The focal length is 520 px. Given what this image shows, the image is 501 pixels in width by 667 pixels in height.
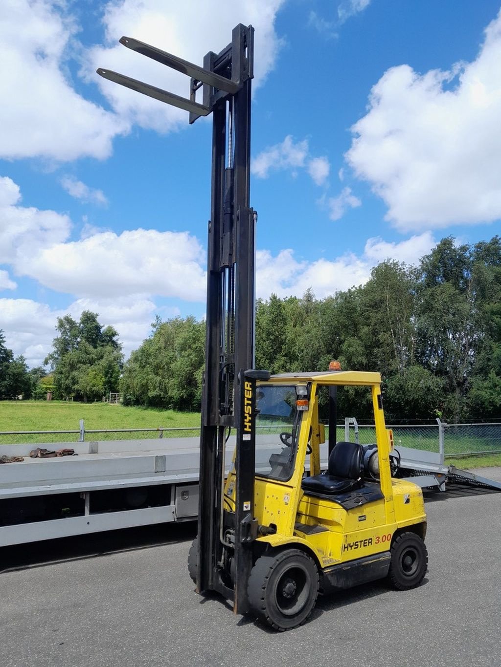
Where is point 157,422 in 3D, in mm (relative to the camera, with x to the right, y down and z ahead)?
(-5960, 5725, 33094)

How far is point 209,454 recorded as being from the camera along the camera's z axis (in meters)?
5.03

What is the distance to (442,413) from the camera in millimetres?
26531

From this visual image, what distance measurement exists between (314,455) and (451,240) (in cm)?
2553

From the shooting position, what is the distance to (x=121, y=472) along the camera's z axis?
265 inches

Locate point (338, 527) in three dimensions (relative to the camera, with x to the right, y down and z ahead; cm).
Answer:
(83, 182, 484)

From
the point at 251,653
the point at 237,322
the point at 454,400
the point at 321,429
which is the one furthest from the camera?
the point at 454,400

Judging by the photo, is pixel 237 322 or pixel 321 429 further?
pixel 321 429

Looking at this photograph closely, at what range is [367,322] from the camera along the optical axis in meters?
28.7

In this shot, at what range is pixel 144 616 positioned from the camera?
473 centimetres

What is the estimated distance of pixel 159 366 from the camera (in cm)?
5116

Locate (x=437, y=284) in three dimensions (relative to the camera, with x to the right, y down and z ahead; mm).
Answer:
(10188, -2671, 28250)

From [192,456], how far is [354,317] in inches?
887

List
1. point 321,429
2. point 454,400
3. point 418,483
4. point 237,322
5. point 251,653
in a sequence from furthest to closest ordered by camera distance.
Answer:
1. point 454,400
2. point 418,483
3. point 321,429
4. point 237,322
5. point 251,653

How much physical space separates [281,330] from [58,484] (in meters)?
31.4

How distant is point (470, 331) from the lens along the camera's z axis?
1034 inches

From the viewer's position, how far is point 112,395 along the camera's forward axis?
75625 millimetres

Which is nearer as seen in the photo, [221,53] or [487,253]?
[221,53]

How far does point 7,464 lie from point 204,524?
2646 mm

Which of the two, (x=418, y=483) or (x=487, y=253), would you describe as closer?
(x=418, y=483)

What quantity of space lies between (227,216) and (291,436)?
226cm

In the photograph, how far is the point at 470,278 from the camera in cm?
2748

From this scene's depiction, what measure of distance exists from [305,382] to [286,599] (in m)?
1.89
